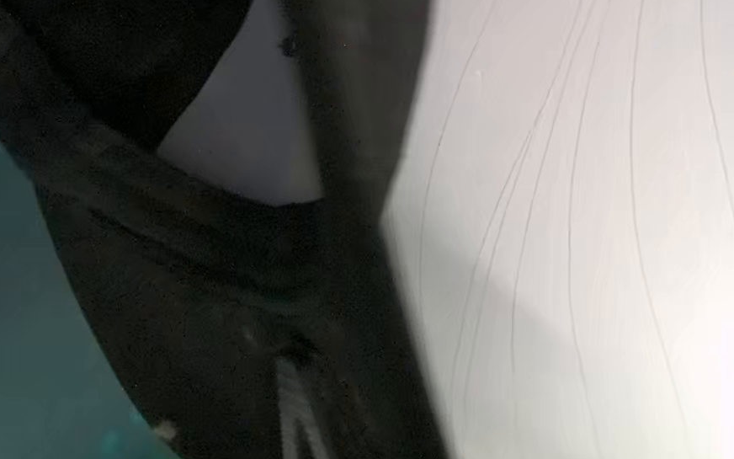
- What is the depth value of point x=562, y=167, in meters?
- 0.615 m
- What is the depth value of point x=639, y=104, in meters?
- 0.569 m
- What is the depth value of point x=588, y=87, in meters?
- 0.590 m
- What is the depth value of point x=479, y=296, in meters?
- 0.682 m
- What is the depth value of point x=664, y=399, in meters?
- 0.600 m
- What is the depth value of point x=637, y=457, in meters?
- 0.622 m
